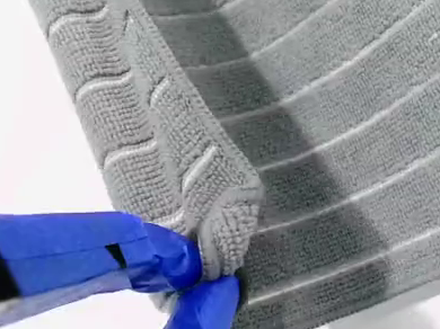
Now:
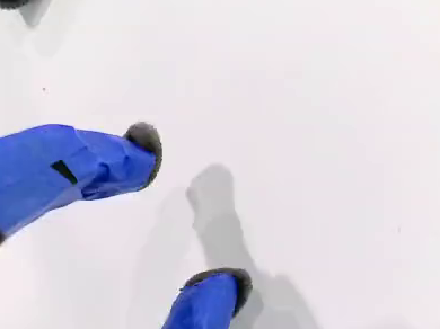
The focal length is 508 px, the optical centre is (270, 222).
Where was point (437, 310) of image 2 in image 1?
out of view
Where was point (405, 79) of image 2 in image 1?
out of view
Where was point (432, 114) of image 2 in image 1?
out of view
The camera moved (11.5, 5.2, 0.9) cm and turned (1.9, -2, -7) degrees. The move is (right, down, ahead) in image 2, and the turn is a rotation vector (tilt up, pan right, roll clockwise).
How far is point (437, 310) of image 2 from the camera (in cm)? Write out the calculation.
In image 1: out of view, so can't triangulate
Estimated depth ≈ 12.0 cm
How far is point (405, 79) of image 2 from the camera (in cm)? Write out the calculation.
In image 1: out of view, so can't triangulate
Estimated depth ≈ 12.0 cm
